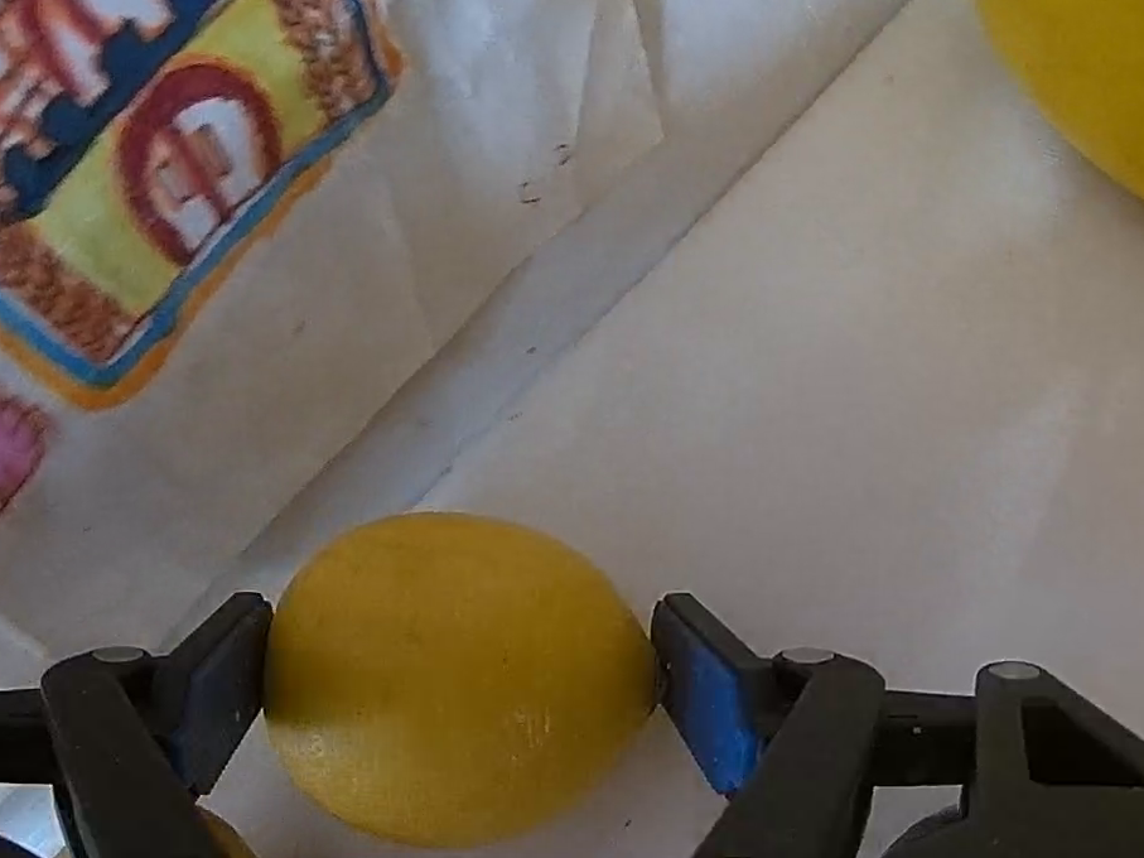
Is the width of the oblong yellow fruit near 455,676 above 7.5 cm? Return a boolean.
false

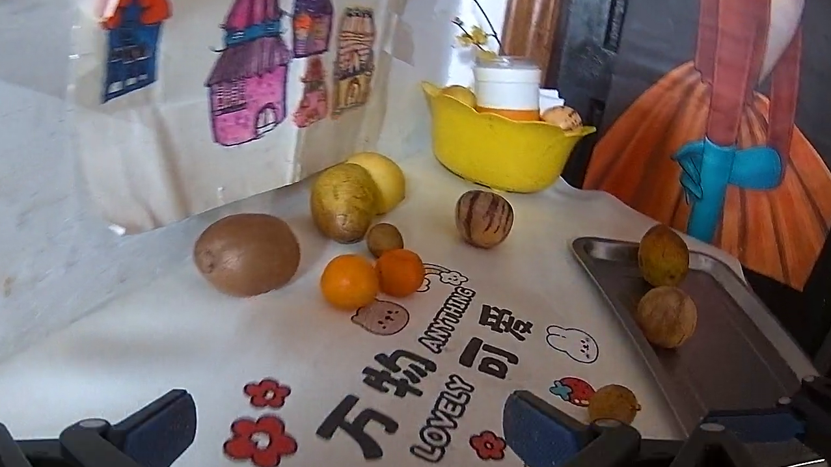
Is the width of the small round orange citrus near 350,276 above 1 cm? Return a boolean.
true

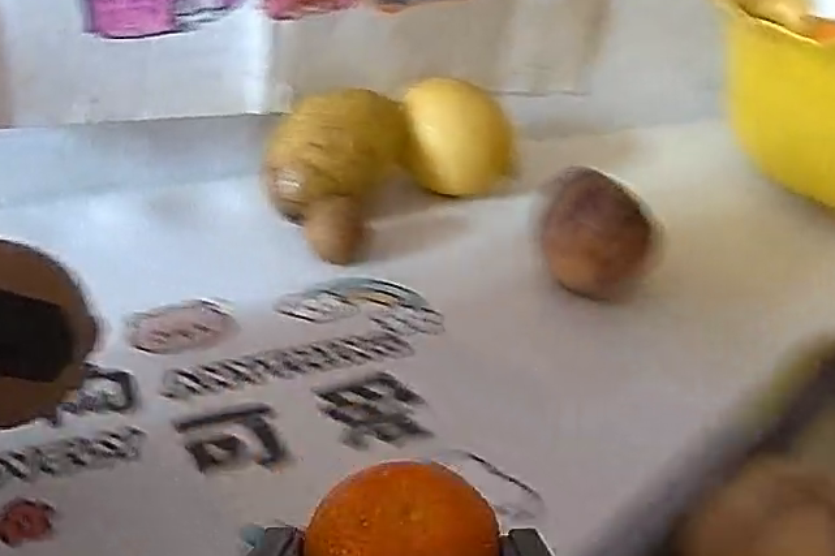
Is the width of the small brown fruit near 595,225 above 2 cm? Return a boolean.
true

